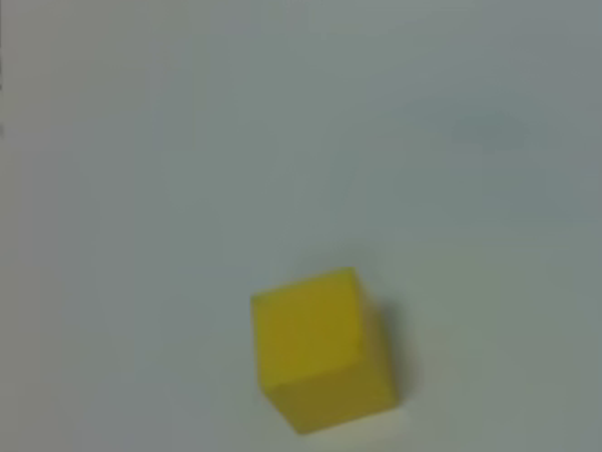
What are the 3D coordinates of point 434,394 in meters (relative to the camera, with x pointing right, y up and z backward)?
(0.051, -0.065, -0.418)

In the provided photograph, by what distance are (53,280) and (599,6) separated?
0.943 ft

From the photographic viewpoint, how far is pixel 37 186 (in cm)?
55.6

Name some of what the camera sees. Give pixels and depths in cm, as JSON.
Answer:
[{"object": "yellow cube", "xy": [320, 349], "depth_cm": 38.8}]

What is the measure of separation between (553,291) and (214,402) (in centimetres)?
14.4

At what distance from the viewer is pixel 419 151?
0.496 m

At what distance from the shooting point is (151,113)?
56.5 centimetres

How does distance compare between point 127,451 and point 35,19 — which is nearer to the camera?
point 127,451

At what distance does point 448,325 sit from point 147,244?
154mm

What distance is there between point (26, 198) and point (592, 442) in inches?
12.02

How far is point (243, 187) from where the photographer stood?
1.686 ft

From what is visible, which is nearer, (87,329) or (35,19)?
(87,329)

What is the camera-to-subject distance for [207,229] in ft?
1.656

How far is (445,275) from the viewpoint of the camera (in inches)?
17.72

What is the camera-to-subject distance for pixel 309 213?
1.616 feet

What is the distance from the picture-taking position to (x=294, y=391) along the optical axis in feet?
1.281

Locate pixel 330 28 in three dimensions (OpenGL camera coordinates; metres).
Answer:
(0.016, 0.102, -0.566)

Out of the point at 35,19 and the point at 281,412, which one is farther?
the point at 35,19
